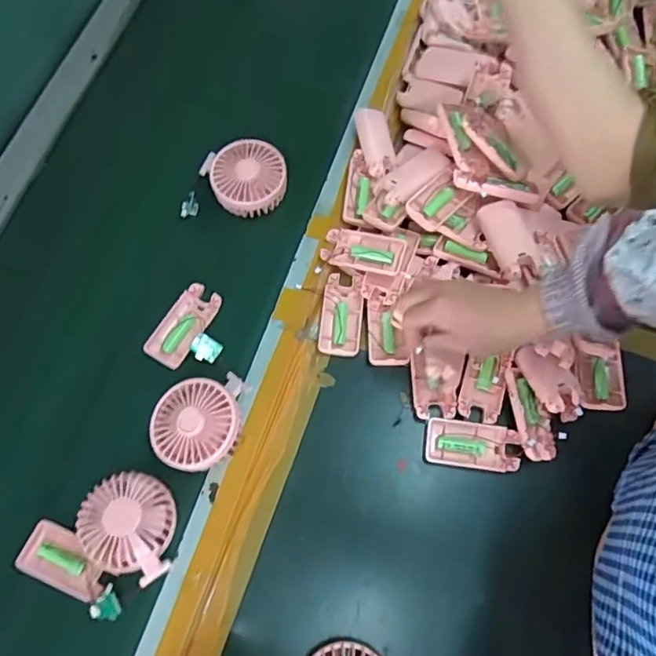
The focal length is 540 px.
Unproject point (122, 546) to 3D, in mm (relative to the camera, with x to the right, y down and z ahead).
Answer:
(-190, 202, 499)

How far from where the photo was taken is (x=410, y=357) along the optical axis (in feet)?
1.96

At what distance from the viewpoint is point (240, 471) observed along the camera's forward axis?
56.0 cm

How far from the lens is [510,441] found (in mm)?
563

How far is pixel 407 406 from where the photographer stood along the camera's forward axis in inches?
23.24

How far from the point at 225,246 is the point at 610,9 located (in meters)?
0.60

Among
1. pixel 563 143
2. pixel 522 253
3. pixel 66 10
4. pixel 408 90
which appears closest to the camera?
pixel 563 143

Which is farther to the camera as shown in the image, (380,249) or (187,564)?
(380,249)

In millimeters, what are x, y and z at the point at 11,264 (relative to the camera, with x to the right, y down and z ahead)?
(-386, -78, 657)

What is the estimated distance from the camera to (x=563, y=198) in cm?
64.5

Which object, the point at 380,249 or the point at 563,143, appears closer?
the point at 563,143

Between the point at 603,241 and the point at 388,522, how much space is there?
13.75 inches

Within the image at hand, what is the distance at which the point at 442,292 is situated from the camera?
50.0 centimetres

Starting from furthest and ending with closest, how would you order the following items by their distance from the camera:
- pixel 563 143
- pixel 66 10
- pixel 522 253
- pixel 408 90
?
pixel 66 10 → pixel 408 90 → pixel 522 253 → pixel 563 143

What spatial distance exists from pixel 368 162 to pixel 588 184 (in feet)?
0.84

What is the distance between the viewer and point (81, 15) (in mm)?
1235

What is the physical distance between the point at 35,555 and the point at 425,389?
0.42m

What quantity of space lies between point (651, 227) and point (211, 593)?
49.7cm

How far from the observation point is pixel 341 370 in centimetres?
60.5

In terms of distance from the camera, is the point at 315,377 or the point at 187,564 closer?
the point at 187,564

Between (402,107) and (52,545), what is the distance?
25.58 inches

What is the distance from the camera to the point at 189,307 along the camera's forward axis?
61.8 cm

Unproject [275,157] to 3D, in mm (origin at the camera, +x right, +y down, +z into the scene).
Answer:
(-63, -205, 648)
